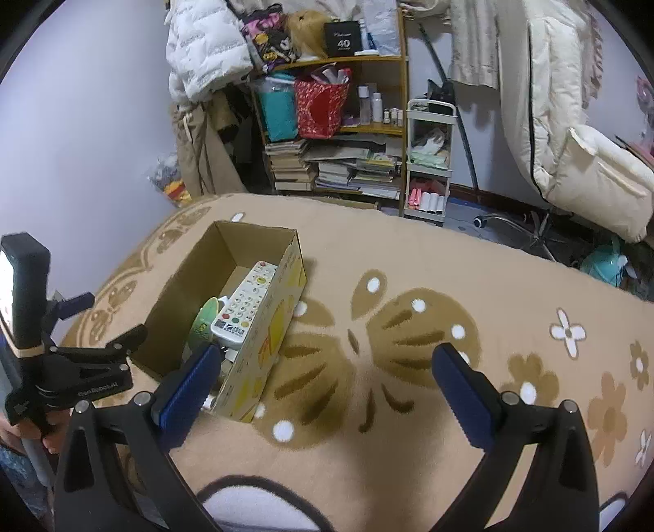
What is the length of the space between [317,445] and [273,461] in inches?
2.28

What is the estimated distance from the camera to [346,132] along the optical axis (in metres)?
1.000

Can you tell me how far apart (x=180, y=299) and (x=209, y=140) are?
106.3cm

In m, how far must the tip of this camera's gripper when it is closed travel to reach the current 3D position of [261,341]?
0.168

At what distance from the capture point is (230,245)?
1.307 feet

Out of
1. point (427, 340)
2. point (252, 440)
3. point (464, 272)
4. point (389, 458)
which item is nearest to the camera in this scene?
point (389, 458)

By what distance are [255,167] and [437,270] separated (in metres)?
1.210

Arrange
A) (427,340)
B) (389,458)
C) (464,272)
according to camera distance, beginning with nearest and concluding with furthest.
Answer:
(389,458) < (427,340) < (464,272)

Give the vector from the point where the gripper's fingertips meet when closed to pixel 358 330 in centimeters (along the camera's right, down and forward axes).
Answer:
(4.4, 4.5, 21.3)

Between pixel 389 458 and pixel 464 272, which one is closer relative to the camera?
pixel 389 458

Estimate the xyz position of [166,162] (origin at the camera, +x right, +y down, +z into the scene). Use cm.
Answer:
(-87.2, -59.8, 108.8)

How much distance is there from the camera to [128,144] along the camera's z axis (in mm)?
891

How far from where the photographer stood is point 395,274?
398 mm

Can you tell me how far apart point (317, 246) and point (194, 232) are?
12.55 inches

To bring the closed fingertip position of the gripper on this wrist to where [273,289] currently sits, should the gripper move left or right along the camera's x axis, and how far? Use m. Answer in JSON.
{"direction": "left", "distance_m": 0.061}

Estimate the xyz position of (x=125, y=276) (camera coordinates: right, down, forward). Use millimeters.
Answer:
(-510, 10, 493)

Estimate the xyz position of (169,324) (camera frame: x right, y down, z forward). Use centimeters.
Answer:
(-21.6, 7.2, 29.6)

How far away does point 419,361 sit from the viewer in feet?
0.979

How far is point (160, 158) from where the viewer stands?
1.093 meters

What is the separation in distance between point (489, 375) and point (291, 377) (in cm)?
26.5

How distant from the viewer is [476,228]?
3.464ft

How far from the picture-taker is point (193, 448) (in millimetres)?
241

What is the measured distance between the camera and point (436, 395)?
0.861 feet

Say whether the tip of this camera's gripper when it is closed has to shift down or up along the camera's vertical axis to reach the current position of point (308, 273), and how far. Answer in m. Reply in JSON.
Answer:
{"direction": "up", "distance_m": 0.034}

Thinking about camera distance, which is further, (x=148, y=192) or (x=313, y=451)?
(x=148, y=192)

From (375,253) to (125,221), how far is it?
1.326m

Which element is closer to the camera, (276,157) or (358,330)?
(358,330)
